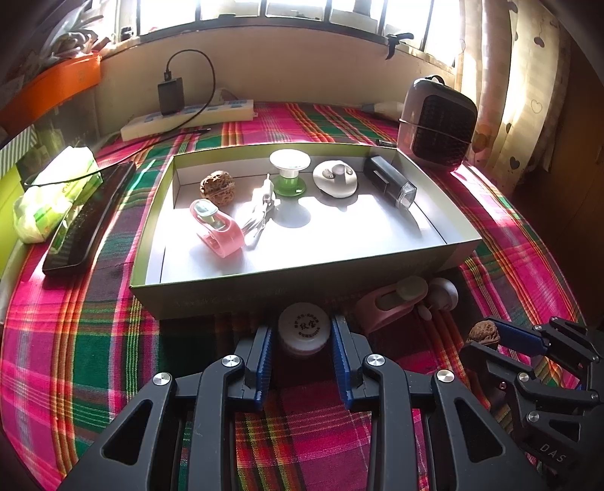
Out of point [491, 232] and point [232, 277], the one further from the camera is point [491, 232].
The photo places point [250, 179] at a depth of 21.2 cm.
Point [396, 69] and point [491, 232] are 48.0 cm apart.
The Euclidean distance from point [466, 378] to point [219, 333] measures 16.2 cm.
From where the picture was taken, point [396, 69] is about 40.7 cm away.
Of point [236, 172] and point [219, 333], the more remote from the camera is point [236, 172].
